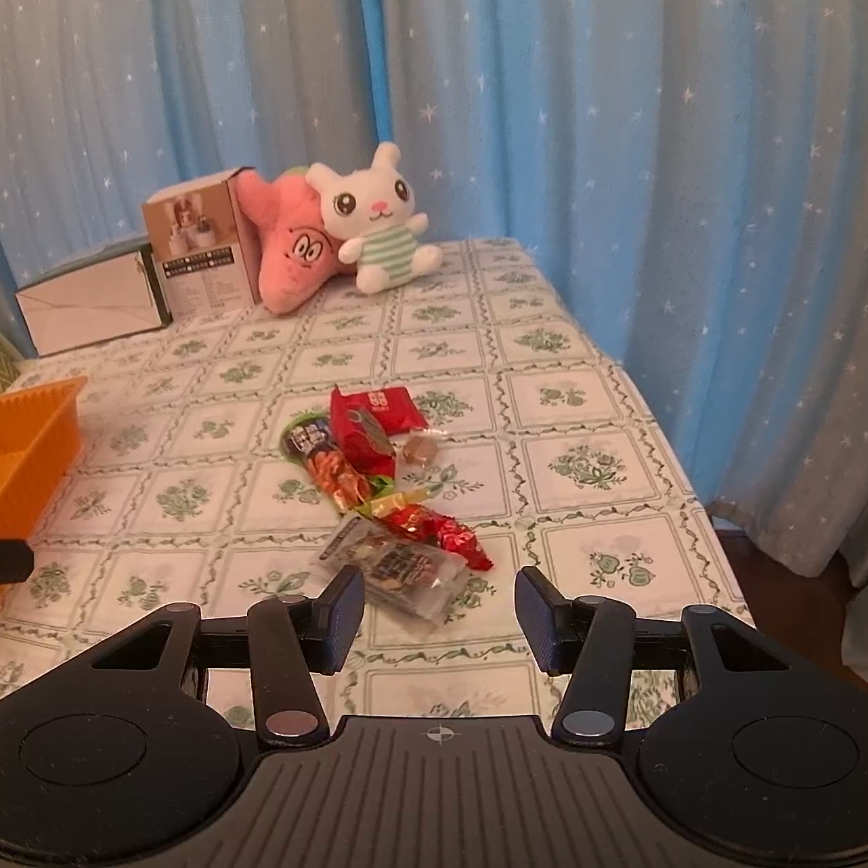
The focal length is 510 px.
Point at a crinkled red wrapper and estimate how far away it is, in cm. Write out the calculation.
Position in the image: (427, 527)
Endpoints: (397, 510), (488, 557)
Size in pixels = √((488 − 397)² + (557 − 510)²) = 102 px
True size ≈ 6.0 cm
Distance from the camera = focal length × true size ÷ size in pixels = 510 × 6.0 ÷ 102 = 30.0 cm
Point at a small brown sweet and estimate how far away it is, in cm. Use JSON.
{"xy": [420, 450], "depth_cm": 35.8}
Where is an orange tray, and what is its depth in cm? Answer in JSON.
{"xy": [9, 432], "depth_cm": 42.0}
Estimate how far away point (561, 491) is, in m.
0.328
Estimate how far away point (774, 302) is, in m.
0.763
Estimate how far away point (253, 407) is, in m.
0.438
